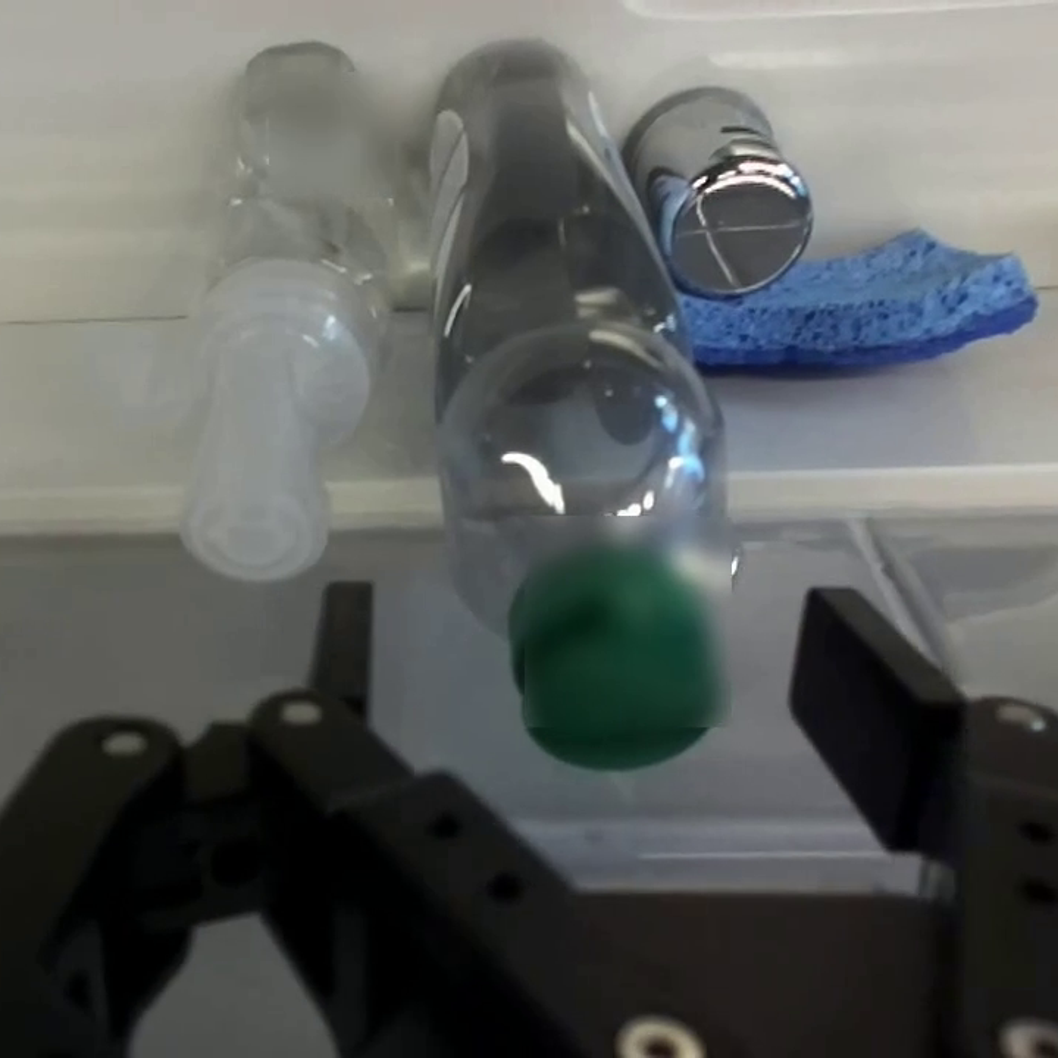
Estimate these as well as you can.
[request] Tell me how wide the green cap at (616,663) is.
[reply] I'd say 3.0 cm.
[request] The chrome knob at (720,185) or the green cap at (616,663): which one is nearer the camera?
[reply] The green cap, by the look of it.
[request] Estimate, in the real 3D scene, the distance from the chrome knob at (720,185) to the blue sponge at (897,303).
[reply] Straight line: 5.8 cm.
